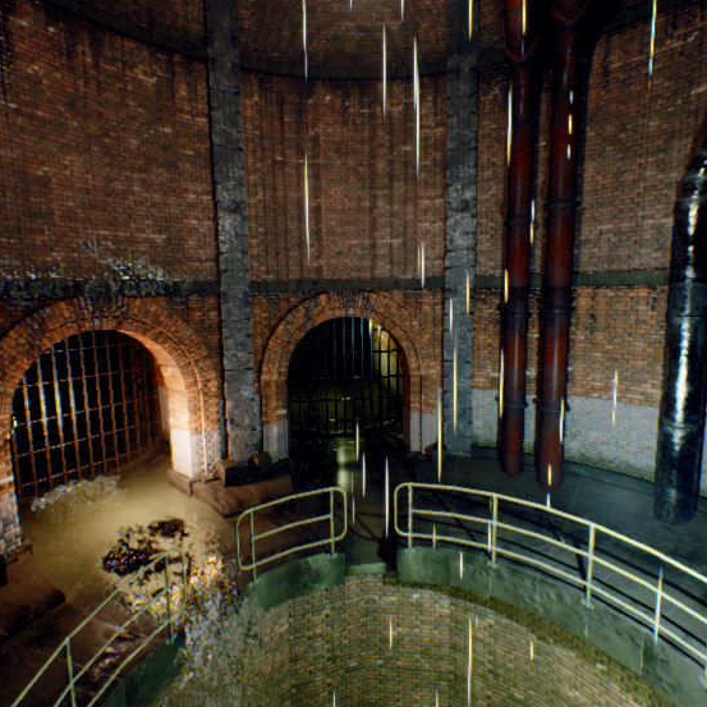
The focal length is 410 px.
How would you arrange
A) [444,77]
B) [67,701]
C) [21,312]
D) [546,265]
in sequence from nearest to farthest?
[67,701], [21,312], [546,265], [444,77]

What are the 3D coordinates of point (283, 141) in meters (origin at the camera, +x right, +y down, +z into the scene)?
(-1.68, -5.06, 9.49)

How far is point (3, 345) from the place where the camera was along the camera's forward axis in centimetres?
642

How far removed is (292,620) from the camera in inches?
307

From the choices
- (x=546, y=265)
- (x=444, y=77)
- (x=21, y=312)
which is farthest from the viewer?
(x=444, y=77)

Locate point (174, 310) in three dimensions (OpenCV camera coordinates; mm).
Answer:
(-3932, -971, 8819)

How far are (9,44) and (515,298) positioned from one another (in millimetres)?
10319

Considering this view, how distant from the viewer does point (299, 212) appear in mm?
9836

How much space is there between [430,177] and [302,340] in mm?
15167

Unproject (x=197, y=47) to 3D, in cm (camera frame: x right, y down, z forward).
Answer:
(-331, -650, 834)

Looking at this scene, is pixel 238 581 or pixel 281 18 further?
pixel 281 18

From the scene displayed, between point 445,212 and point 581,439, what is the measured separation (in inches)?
240

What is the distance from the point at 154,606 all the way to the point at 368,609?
399cm

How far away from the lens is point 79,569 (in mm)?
7140

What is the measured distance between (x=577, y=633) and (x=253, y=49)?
12.8 meters

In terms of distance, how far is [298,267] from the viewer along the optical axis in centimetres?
1003

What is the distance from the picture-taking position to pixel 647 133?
25.9 feet

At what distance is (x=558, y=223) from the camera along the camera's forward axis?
332 inches

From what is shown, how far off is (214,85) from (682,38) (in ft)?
29.5

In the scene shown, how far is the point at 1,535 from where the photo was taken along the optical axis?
21.8 ft

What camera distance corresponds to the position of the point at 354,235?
400 inches

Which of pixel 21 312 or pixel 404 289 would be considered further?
pixel 404 289
